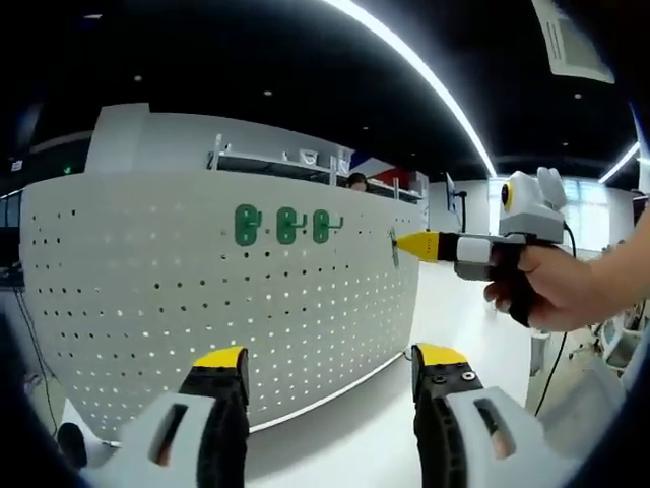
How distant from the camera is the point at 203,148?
215.0cm

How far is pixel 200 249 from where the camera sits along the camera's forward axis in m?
0.191

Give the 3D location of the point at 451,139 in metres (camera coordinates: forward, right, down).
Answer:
(3.141, 2.285, -2.003)

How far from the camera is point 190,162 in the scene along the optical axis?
2.071m

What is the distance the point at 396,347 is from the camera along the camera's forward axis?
46.4 centimetres

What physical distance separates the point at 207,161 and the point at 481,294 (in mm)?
2959

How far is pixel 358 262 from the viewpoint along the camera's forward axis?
0.338 metres

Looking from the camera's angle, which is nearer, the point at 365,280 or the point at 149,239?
the point at 149,239

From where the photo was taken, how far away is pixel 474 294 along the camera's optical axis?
915mm

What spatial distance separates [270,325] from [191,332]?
100 millimetres

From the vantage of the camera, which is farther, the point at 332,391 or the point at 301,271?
the point at 332,391

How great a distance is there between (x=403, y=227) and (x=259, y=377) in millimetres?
374

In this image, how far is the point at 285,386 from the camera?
271 mm

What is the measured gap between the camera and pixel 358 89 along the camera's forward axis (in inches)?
82.86

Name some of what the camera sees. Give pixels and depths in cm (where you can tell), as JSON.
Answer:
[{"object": "white tabletop", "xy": [354, 427], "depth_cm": 26.0}, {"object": "small hook", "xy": [395, 249]}, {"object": "white pegboard", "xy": [152, 295], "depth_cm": 15.9}]

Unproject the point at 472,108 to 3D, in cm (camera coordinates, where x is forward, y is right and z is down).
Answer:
(215.7, 216.8, -209.2)

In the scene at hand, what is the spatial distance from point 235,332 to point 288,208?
16.2 cm

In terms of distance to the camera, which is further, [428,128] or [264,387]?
[428,128]
